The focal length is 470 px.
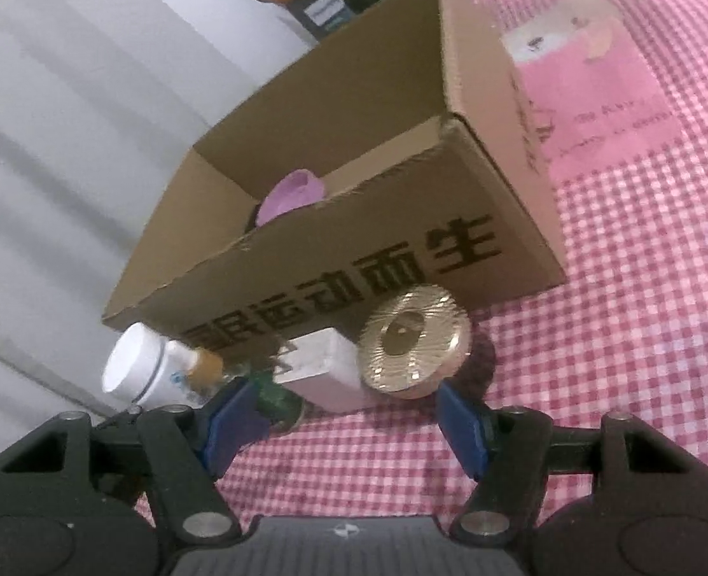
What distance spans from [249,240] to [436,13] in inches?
8.71

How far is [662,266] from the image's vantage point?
18.3 cm

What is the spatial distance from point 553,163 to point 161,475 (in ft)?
0.88

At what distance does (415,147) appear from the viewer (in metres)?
0.37

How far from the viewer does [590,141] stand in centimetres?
25.0

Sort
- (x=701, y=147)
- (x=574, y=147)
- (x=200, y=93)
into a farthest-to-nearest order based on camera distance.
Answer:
(x=200, y=93) > (x=574, y=147) > (x=701, y=147)

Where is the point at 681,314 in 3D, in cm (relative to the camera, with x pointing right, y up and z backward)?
(13.8, -1.2, -16.6)

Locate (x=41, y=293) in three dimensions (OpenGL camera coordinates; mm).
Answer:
(-799, -21, -1025)

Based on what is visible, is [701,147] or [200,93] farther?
[200,93]

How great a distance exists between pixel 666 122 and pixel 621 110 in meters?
0.04

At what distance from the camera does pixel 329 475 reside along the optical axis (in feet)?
0.83

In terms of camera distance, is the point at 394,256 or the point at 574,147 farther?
the point at 574,147

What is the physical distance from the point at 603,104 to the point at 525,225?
0.14 metres

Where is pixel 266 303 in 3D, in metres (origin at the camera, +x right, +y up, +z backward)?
(-0.049, -0.009, -0.265)

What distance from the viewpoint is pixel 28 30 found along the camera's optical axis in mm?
1014

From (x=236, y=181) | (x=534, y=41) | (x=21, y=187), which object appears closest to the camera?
(x=534, y=41)

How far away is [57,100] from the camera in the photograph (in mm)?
1098

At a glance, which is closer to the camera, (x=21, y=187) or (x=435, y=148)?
(x=435, y=148)

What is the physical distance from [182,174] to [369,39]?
21.8cm

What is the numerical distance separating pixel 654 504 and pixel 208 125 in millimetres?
1647

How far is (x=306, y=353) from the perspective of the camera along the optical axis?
247 mm

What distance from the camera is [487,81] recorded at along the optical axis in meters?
0.21

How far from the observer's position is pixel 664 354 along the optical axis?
16.5 cm
